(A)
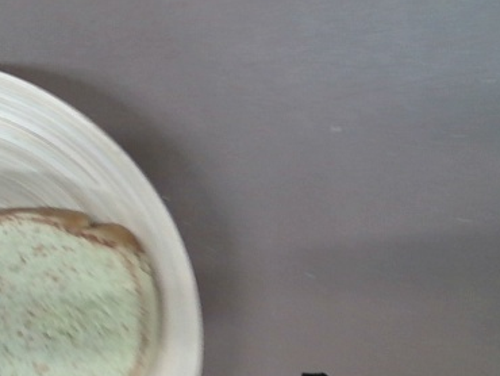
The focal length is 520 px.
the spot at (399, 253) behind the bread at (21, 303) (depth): 59mm.
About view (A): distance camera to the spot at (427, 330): 335mm.
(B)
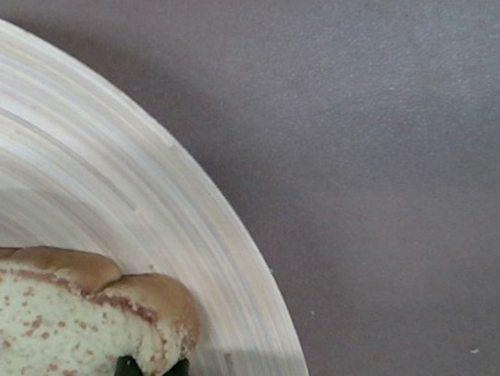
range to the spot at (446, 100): 191mm.
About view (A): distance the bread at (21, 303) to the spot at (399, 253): 220mm.
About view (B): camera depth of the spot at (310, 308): 196mm.
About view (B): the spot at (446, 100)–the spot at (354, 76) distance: 33mm.
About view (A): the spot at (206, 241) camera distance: 314mm.
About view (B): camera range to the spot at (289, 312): 195mm.
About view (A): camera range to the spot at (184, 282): 273mm.
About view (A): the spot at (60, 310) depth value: 268mm.
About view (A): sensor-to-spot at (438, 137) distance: 315mm.
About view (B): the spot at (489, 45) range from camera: 190mm.
